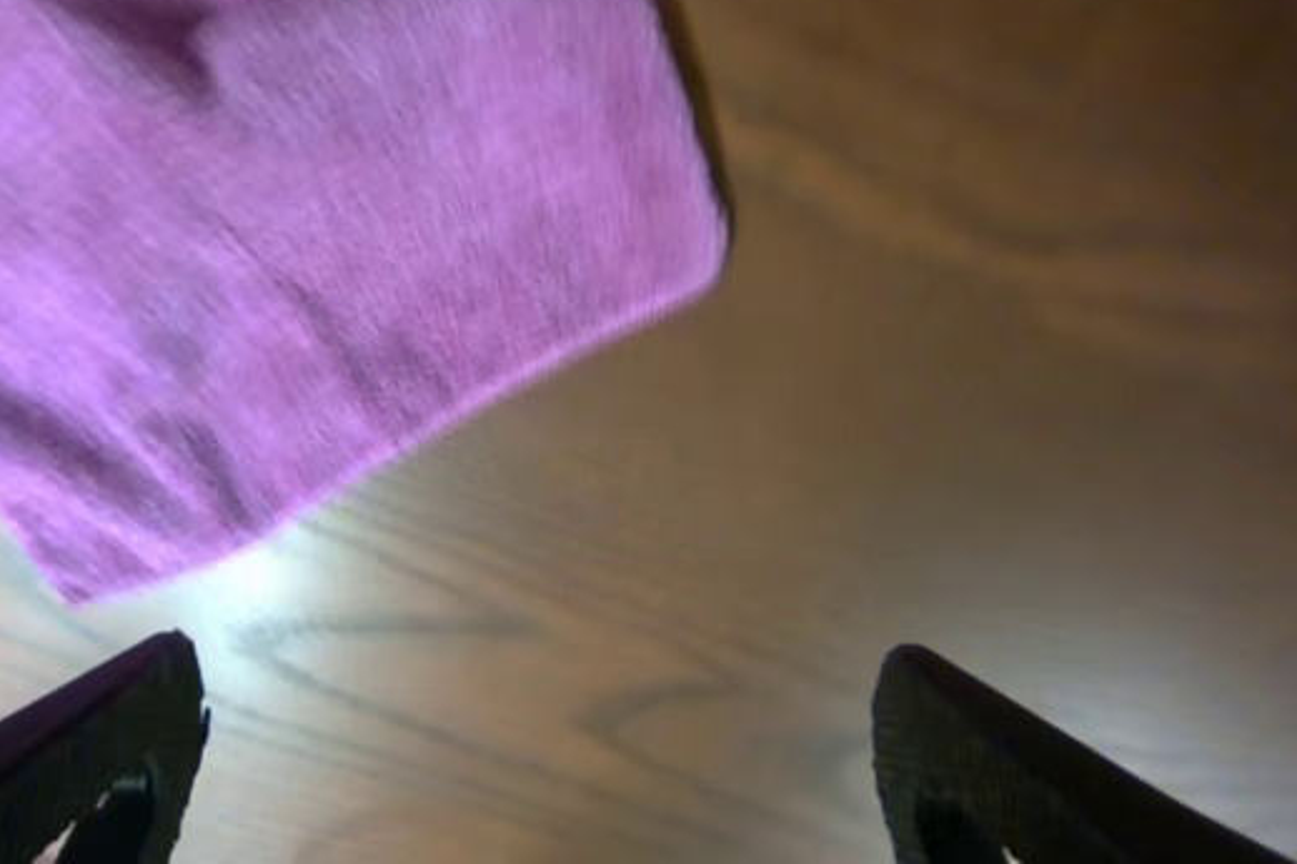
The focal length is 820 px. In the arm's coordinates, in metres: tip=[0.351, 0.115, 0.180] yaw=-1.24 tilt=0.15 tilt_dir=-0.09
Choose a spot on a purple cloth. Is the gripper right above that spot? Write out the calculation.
Purple cloth: pixel (201, 214)
Spot straight below the gripper: (499, 352)
Error right in the picture: about -0.095 m
Error up in the picture: about 0.046 m
Picture right, in the arm's axes = (cos(yaw), sin(yaw)) = (cos(-1.24), sin(-1.24)) = (0.325, -0.946)
Picture up, in the arm's axes = (-sin(yaw), cos(yaw)) = (0.946, 0.325)
Move = error right * picture right + error up * picture up = -0.095 * (0.325, -0.946) + 0.046 * (0.946, 0.325) = (0.013, 0.105) m
New position = tip + move = (0.351, 0.115) + (0.013, 0.105) = (0.364, 0.220) m
Distance to move = sqrt(0.013^2 + 0.105^2) = 0.106 m
Lined up (within 0.02 m)? 0.106 >= 0.02, so no
